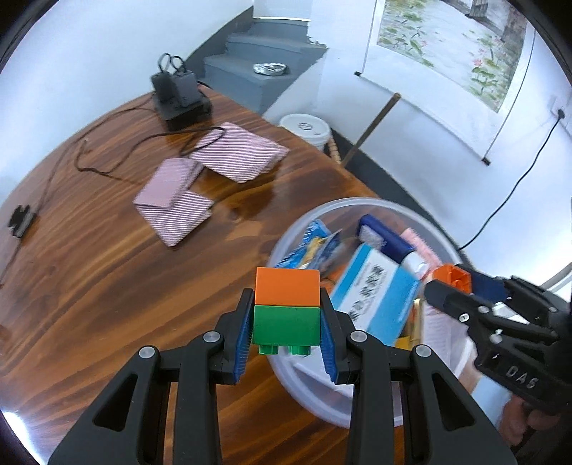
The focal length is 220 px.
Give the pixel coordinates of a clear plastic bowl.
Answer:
[361,207]

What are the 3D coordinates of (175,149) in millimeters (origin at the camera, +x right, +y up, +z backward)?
(-174, 146, -306)

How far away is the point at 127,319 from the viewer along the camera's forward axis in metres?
0.170

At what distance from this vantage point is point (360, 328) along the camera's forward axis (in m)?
0.142

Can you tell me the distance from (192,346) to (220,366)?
1.3 centimetres

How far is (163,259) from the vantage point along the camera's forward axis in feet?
0.684

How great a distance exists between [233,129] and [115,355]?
12.36 inches

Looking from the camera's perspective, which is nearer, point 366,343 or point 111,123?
point 366,343

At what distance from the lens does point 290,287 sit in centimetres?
10.2

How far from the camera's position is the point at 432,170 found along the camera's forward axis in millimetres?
840

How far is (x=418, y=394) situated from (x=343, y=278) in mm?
116

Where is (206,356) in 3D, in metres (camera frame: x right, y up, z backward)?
(-0.026, -0.041, -0.066)

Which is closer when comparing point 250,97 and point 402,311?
point 402,311

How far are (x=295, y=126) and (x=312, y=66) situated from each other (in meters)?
0.411

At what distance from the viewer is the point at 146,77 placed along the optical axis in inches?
43.14

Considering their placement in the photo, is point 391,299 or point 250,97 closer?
point 391,299

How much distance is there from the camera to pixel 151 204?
0.769 feet

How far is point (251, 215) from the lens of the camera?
24.5 cm

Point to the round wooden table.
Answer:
[89,268]

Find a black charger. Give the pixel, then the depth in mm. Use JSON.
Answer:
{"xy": [179, 97], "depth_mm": 299}
